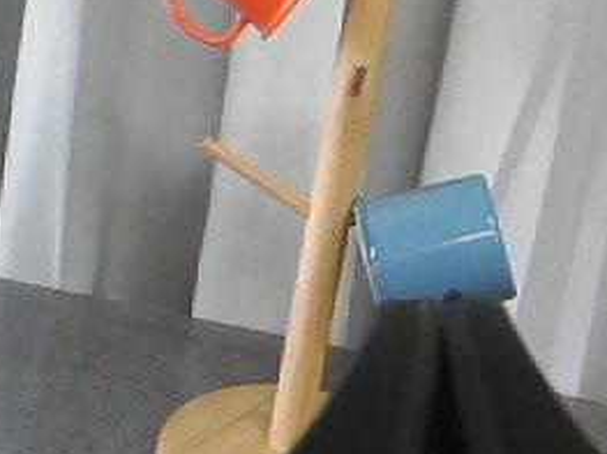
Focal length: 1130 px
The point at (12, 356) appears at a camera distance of 69.1 cm.
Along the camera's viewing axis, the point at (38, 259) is 78.3 cm out.
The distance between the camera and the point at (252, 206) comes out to 74.0 cm.
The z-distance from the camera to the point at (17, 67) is 74.1 cm.
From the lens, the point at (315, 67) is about 70.2 cm away.
